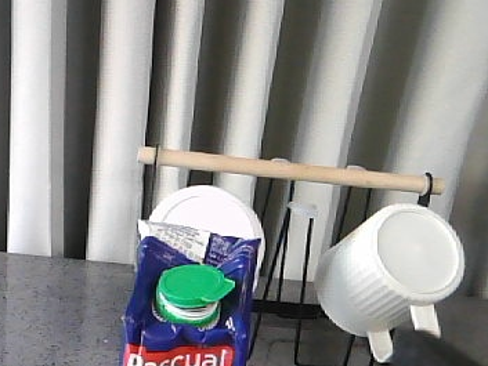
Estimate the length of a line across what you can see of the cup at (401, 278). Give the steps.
Real span ≈ 11.5 cm
Opposite edges: (339, 326), (456, 236)
Span in pixels = √((456 − 339)² + (326 − 236)²) = 148 px
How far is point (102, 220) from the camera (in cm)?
71.2
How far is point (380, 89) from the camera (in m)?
0.688
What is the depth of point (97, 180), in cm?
69.7
